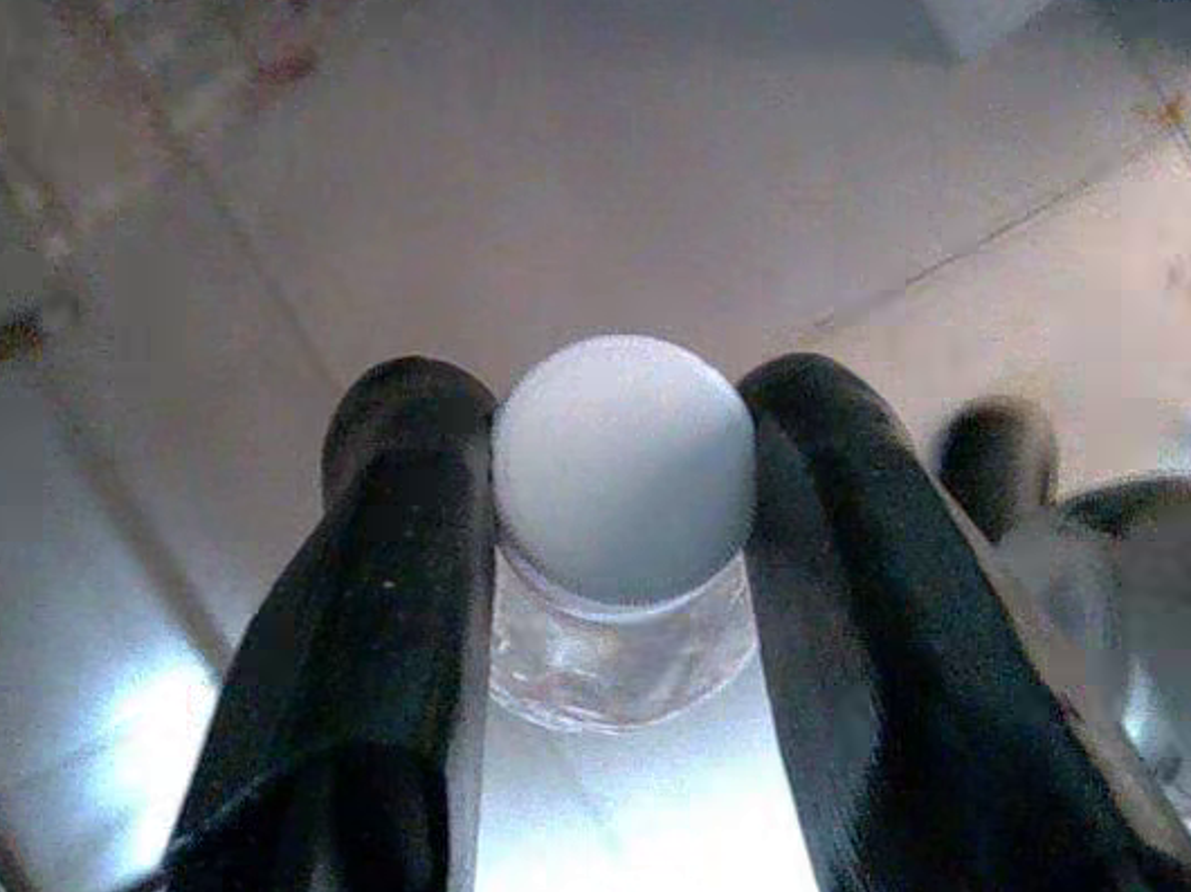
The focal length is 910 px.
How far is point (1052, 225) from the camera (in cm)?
61.1
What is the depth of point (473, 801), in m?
0.065
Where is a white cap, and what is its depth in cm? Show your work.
Pixel: (623, 441)
Opposite edges: (623, 335), (623, 603)
Apparent span = 603 - 335 = 268 px
Actual span ~ 2.7 cm
Distance from the camera = focal length * actual span / apparent span = 910 * 2.7 / 268 = 9.2 cm
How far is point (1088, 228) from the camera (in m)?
0.608
